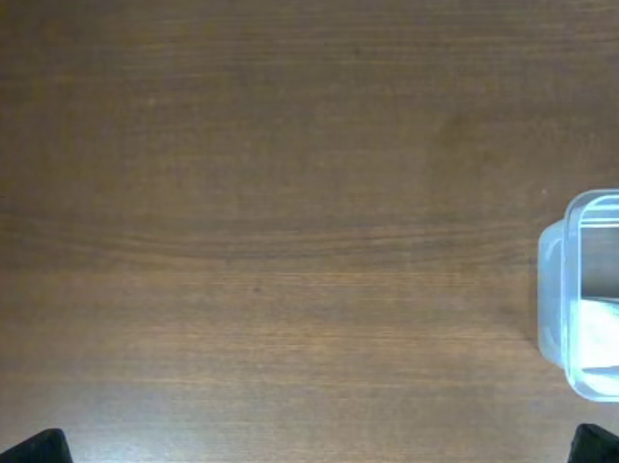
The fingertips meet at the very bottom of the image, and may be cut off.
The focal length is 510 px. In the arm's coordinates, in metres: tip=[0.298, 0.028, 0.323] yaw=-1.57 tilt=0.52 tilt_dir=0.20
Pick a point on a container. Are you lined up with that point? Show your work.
Container: at (600, 248)
Going straight down, the gripper lands at: (367, 337)
Gap right in the picture ≈ 0.188 m
Gap up in the picture ≈ 0.075 m
Picture right, in the arm's axes = (cos(yaw), sin(yaw)) = (cos(-1.57), sin(-1.57)) = (0.001, -1.000)
Picture up, in the arm's axes = (-sin(yaw), cos(yaw)) = (1.000, 0.001)
Move = gap right · picture right + gap up · picture up = 0.188 · (0.001, -1.000) + 0.075 · (1.000, 0.001) = (0.075, -0.188) m
Goal = tip + move = (0.298, 0.028) + (0.075, -0.188) = (0.373, -0.160) m
Length of the move = √(0.075² + (-0.188)²) = 0.202 m
Lined up (within 0.02 m)? 0.202 ≥ 0.02, so no
